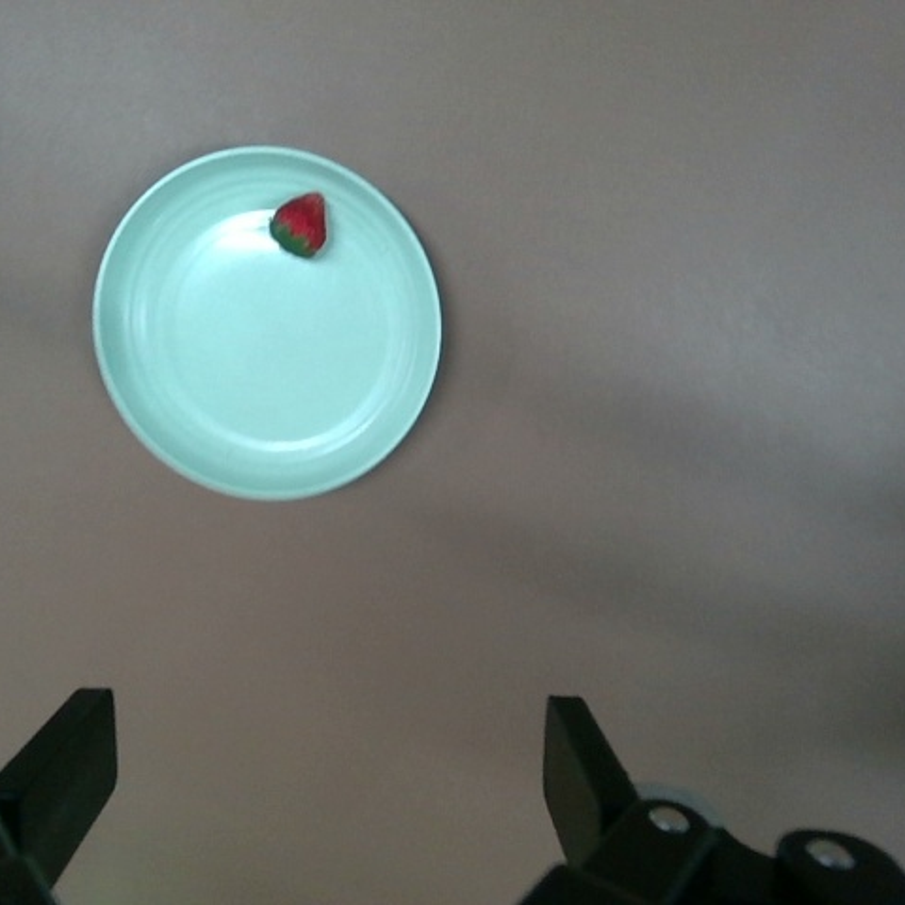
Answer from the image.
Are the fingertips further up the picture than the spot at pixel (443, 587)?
no
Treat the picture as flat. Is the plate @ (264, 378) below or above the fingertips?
above
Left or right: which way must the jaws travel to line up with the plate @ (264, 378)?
left
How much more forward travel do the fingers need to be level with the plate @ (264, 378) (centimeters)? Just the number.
28.9
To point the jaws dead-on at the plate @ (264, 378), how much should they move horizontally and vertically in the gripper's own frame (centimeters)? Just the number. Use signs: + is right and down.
(-5.9, -8.7)
